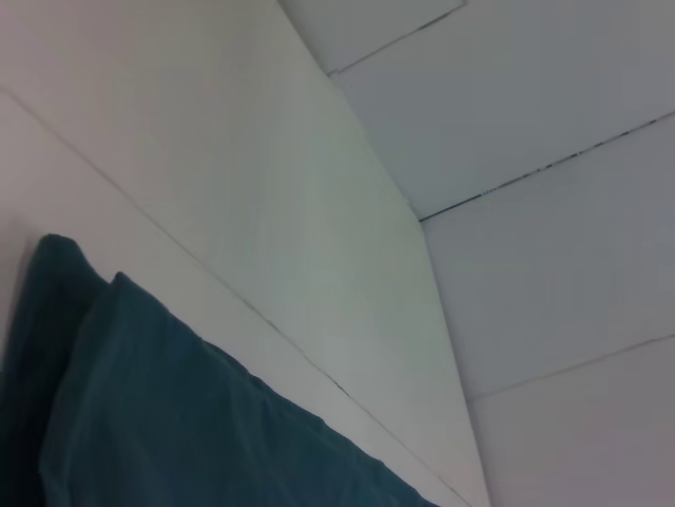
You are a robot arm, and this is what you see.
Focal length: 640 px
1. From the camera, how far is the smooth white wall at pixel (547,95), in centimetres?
Approx. 104.3 cm
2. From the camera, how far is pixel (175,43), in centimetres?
Approx. 52.0 cm
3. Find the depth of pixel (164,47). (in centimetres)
Approx. 49.8 cm
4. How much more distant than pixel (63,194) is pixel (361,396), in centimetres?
Approx. 26.8 cm
